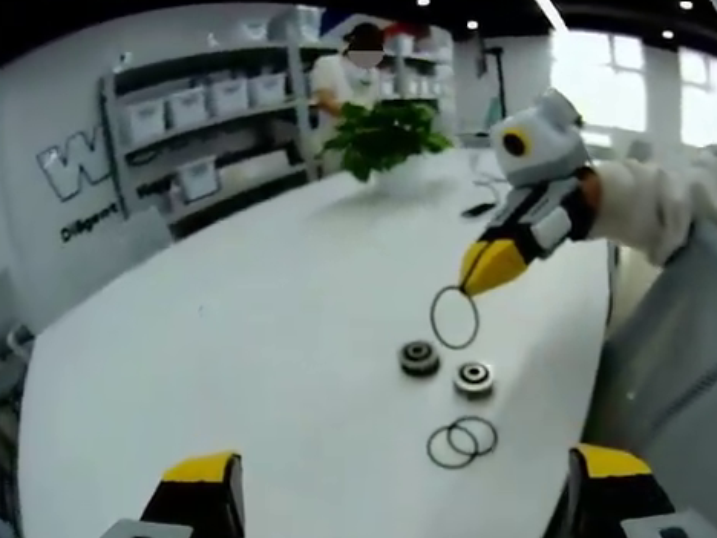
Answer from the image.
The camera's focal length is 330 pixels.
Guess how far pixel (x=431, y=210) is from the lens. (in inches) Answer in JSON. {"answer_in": 31.9}
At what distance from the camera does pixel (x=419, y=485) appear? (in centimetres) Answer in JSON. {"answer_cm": 21.3}
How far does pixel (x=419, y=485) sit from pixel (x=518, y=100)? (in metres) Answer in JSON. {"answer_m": 5.653}
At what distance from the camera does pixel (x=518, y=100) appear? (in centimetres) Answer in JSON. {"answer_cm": 436.2}
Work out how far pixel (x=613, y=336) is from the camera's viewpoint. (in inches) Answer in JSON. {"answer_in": 12.2}
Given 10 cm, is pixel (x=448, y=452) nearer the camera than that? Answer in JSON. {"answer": false}
